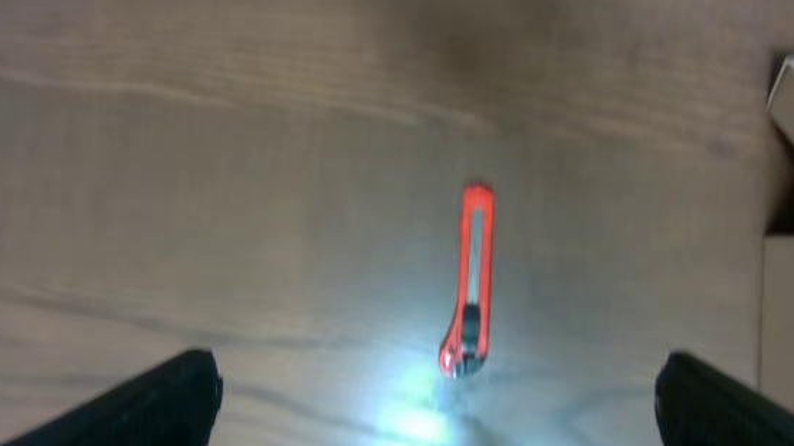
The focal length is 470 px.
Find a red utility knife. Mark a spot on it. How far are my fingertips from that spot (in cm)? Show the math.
Where the fingertips would meet: at (428, 376), depth ≈ 9.5 cm
Red utility knife: at (465, 346), depth ≈ 36.5 cm
Forward = object depth − fingertip depth = 36.5 − 9.5 = 27.0 cm
Right of the fingertips ≈ 2.6 cm
Down from the fingertips ≈ 7.2 cm
Distance = √(forward² + right² + down²) = √(27.0² + 2.6² + 7.2²) = 28.1 cm
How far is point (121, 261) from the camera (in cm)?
39.6
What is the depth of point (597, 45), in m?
0.367
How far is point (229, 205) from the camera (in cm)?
38.9
